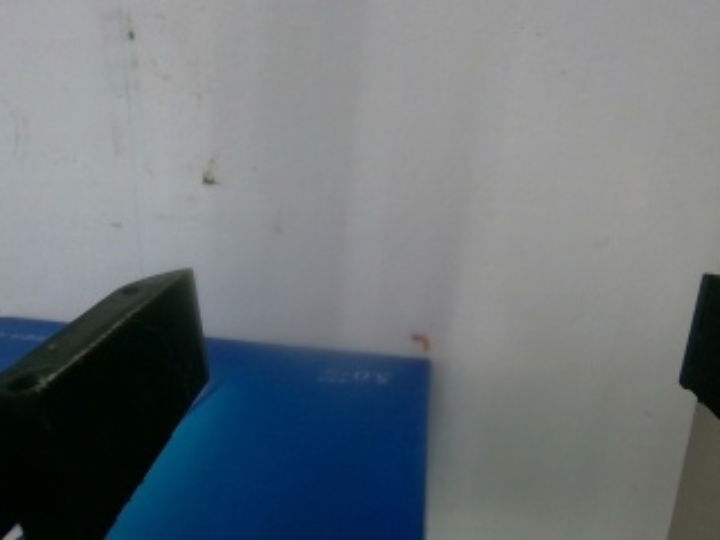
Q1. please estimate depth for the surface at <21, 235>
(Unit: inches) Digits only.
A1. 10.9

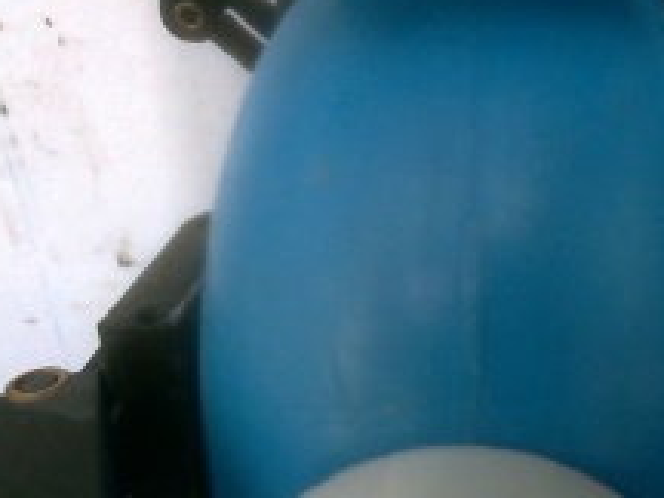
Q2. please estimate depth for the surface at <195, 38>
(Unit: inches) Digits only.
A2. 3.7

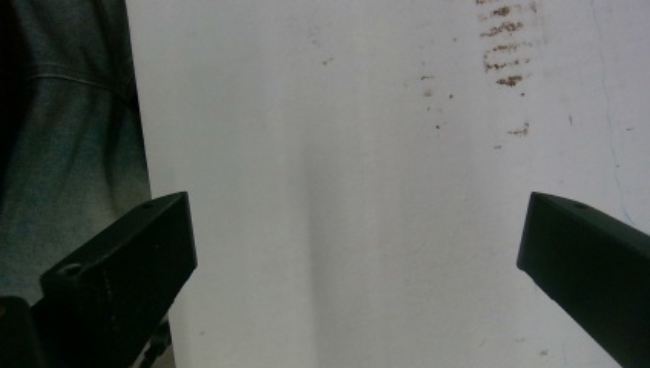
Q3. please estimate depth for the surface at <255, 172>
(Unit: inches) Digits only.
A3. 8.3

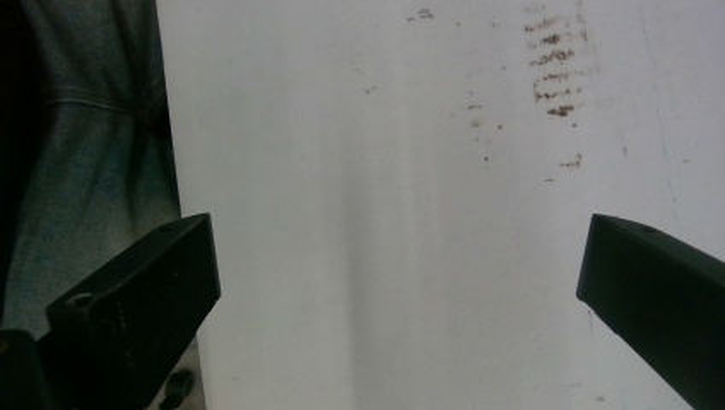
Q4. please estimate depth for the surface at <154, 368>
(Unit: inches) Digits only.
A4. 2.8

